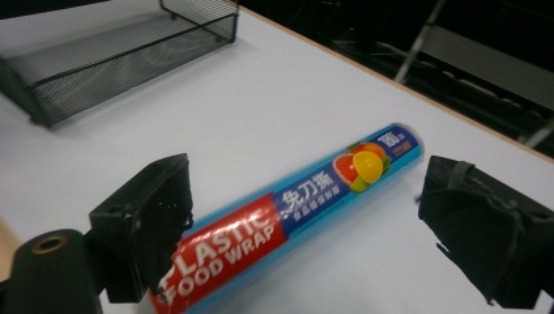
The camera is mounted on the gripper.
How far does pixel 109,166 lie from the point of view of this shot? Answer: 11.0 inches
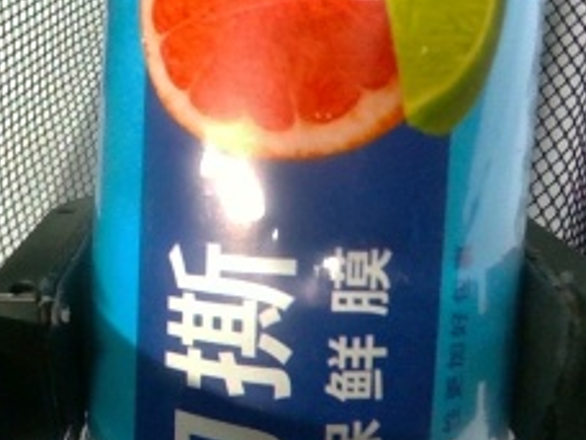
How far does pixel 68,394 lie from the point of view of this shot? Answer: 2.5 inches
